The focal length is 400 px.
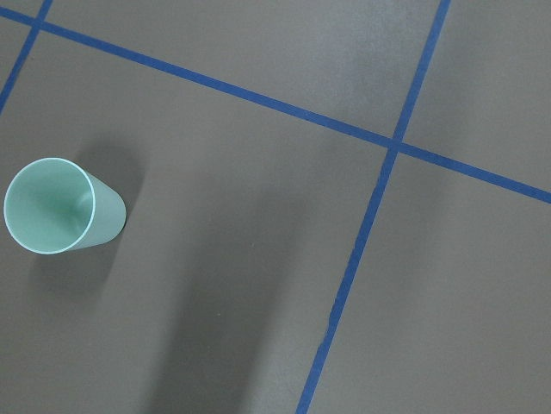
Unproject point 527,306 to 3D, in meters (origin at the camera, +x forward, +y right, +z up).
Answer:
(0.371, 0.236, -0.095)

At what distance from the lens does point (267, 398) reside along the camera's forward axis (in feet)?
1.223

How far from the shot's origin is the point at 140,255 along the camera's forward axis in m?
0.396

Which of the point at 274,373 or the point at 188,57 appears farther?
the point at 188,57

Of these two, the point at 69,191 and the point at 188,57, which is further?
the point at 188,57

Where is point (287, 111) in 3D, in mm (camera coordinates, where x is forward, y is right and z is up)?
(406, 12, 96)

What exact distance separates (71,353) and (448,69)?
1.538 ft

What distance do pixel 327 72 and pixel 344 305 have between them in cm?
23.4

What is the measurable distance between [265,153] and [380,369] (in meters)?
0.235

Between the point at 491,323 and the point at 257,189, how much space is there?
0.836 ft

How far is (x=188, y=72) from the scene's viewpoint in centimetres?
41.6

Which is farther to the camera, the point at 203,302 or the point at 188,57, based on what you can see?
the point at 188,57

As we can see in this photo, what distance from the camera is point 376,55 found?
408 mm

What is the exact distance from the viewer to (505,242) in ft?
1.245

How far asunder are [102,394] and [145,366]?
49 millimetres

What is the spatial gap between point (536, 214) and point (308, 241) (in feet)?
0.724

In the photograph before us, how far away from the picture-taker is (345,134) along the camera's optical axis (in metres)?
0.400

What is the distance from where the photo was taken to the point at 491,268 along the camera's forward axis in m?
0.377

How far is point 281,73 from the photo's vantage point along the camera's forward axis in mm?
411

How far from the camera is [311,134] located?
40.2 cm

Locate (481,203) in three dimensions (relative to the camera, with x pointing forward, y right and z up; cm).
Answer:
(38.5, 20.0, 0.2)
